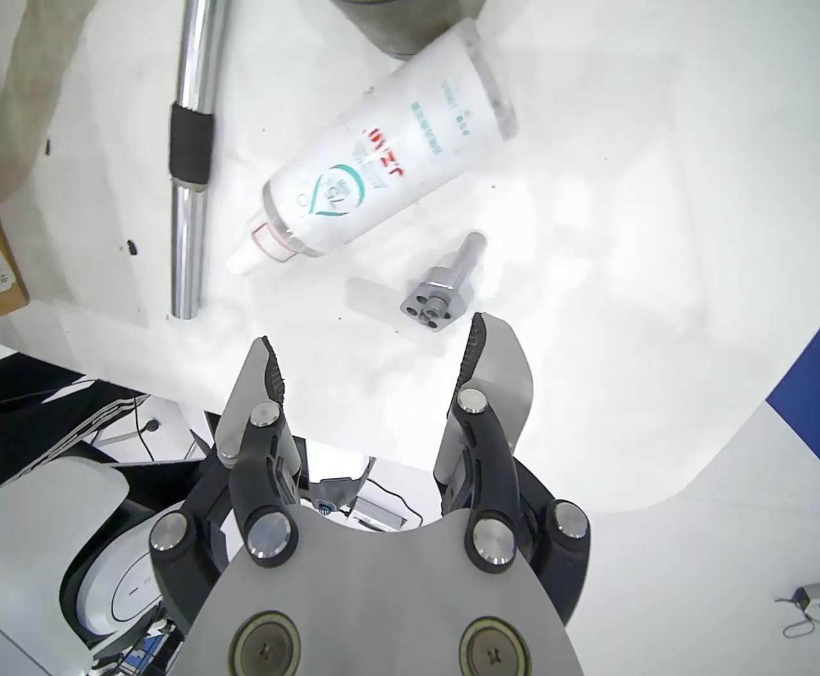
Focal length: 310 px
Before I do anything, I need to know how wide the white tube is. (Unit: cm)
4 cm
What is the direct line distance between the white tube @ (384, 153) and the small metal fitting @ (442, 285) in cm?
6 cm
